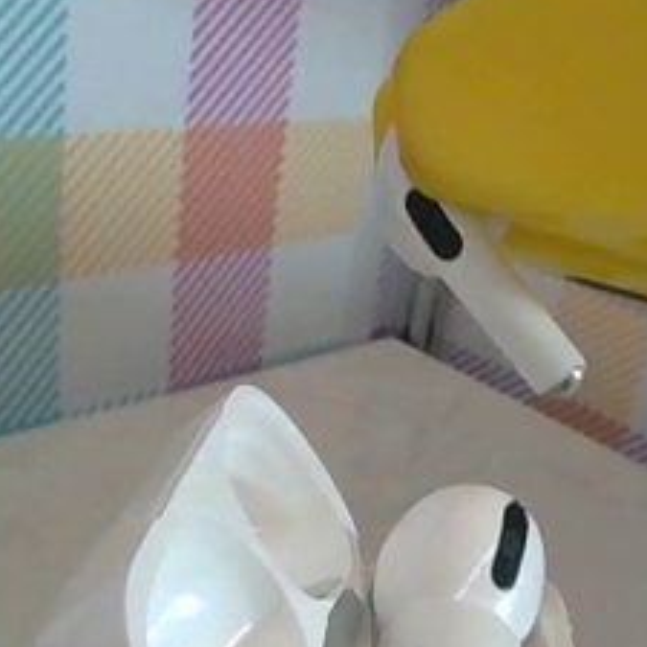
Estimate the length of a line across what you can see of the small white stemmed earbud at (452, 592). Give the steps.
Physical size ≈ 1.5 cm
Opposite edges: (372, 592), (542, 592)
Size in pixels = 542 − 372 = 170 px
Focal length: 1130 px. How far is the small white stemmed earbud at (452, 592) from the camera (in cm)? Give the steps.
Depth = focal length × physical size / size in pixels = 1130 × 1.5 / 170 = 10.0 cm
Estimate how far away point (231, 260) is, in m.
0.783
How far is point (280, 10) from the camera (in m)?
0.725
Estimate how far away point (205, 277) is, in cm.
76.9
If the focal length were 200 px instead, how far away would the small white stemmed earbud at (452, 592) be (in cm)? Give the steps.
Depth = focal length × physical size / size in pixels = 200 × 1.5 / 170 = 1.8 cm
